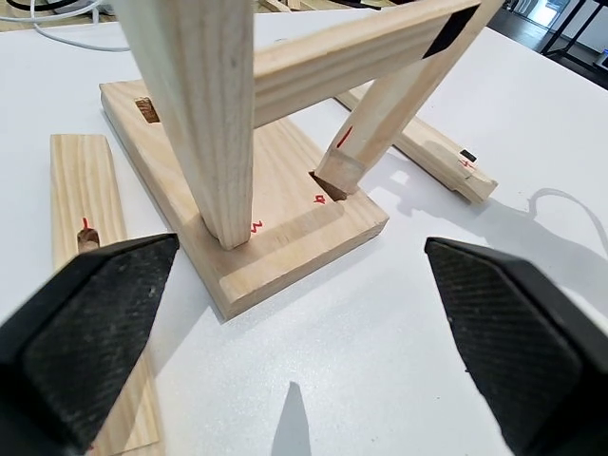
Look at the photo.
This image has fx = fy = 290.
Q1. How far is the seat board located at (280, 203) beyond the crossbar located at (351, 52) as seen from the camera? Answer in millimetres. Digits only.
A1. 110

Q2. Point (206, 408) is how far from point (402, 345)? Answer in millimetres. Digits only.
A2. 123

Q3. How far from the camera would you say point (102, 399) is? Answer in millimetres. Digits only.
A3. 63

